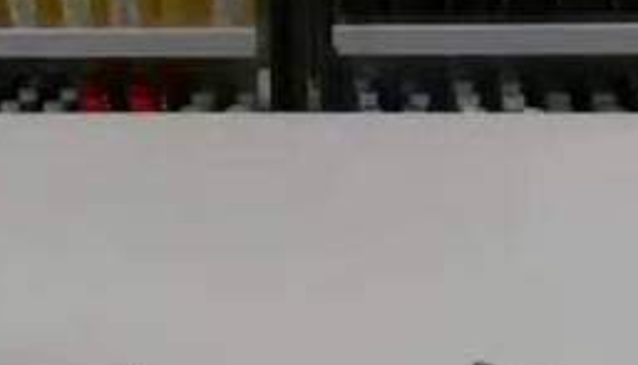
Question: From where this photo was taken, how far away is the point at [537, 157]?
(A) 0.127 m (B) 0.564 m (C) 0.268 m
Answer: (B)

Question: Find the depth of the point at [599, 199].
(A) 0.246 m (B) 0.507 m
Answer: (B)

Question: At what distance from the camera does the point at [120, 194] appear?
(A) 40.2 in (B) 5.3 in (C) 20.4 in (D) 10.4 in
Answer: (C)

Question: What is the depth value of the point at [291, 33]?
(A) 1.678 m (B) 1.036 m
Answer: (B)

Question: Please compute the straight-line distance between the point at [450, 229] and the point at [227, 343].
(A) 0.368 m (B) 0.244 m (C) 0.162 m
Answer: (C)

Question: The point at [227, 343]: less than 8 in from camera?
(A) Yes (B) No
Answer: (B)

